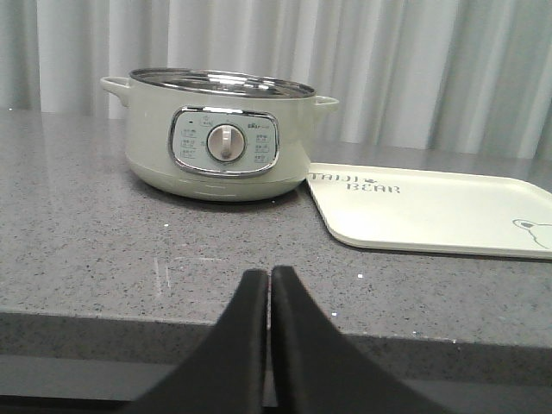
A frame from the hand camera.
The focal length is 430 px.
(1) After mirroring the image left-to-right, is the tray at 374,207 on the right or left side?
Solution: left
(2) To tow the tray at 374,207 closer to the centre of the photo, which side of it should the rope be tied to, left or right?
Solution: left
